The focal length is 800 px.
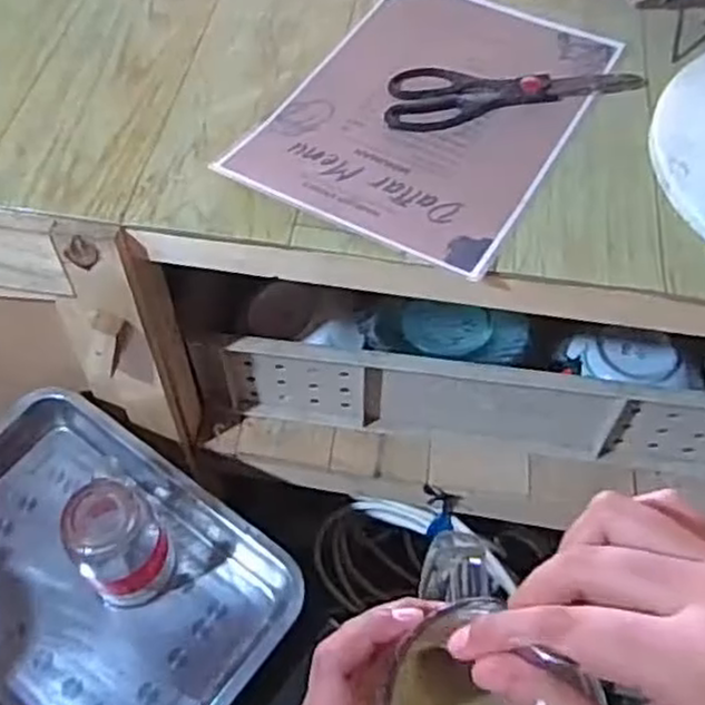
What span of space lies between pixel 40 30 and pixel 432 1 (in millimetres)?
358

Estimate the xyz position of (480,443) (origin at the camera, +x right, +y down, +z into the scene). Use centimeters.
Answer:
(12.6, 9.0, 82.7)

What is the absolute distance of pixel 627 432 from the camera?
0.796 meters

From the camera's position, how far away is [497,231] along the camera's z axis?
21.89 inches

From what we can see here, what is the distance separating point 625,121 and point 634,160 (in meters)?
0.042

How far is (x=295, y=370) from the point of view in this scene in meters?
0.792

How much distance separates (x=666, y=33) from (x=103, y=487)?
60.6cm

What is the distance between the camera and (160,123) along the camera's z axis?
621 mm

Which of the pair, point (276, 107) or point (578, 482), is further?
point (578, 482)

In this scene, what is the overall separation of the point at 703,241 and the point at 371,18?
1.126 feet

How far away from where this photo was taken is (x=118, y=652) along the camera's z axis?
0.694m

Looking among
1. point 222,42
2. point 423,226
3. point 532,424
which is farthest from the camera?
point 532,424

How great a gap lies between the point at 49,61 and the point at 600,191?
0.476 m

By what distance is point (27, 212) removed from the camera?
57.0 cm

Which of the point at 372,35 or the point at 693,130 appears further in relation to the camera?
the point at 372,35

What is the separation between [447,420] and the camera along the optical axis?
2.693ft

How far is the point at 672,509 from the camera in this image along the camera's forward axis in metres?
0.290

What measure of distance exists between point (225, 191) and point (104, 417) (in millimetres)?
325

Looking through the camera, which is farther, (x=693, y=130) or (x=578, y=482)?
(x=578, y=482)

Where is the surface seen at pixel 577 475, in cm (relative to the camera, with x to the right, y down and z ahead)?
(22.3, 12.1, 83.0)

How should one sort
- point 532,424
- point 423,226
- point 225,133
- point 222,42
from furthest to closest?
point 532,424 → point 222,42 → point 225,133 → point 423,226

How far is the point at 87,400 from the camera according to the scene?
31.36 inches

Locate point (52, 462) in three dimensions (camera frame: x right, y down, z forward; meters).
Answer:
(-0.302, 0.108, 0.781)
